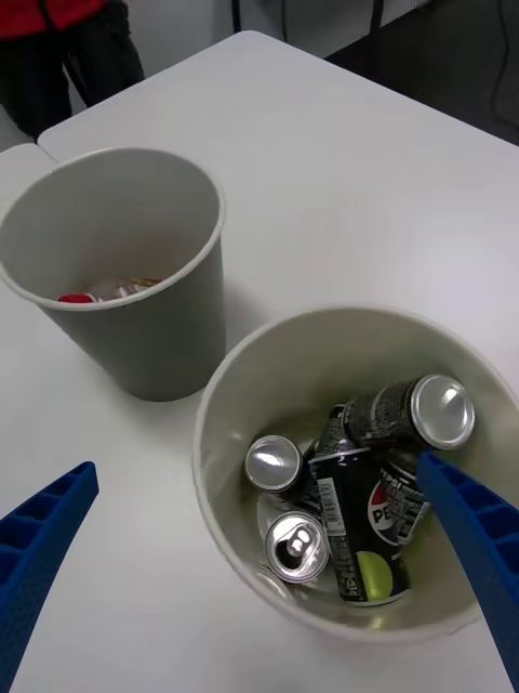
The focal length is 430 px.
For a 0.8 inches opening, is the can at (364,552) narrow enough? Reply YES or NO.
=> NO
